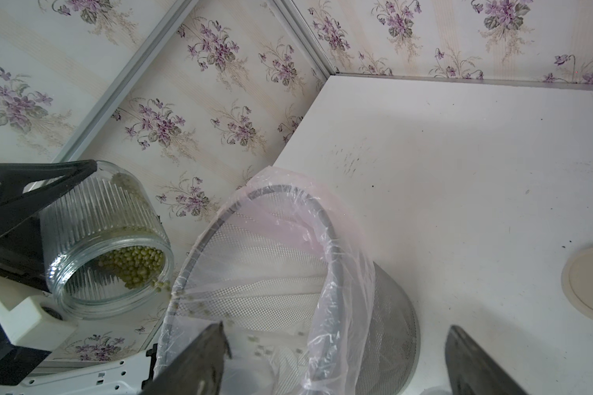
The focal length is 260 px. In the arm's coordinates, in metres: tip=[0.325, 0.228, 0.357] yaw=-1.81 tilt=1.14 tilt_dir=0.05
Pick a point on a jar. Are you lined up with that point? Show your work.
Jar: at (100, 227)
Spot straight below the gripper: (474, 372)
Gap right in the picture ≈ -0.198 m
Gap up in the picture ≈ 0.080 m
Picture right, in the arm's axes = (cos(yaw), sin(yaw)) = (cos(-1.81), sin(-1.81)) = (-0.237, -0.972)
Picture up, in the arm's axes = (-sin(yaw), cos(yaw)) = (0.972, -0.237)
Move = gap right · picture right + gap up · picture up = -0.198 · (-0.237, -0.972) + 0.080 · (0.972, -0.237) = (0.125, 0.173) m
Goal = tip + move = (0.325, 0.228) + (0.125, 0.173) = (0.450, 0.401) m
Distance to move = √(0.125² + 0.173²) = 0.213 m
Lined up (within 0.02 m)? 0.213 ≥ 0.02, so no
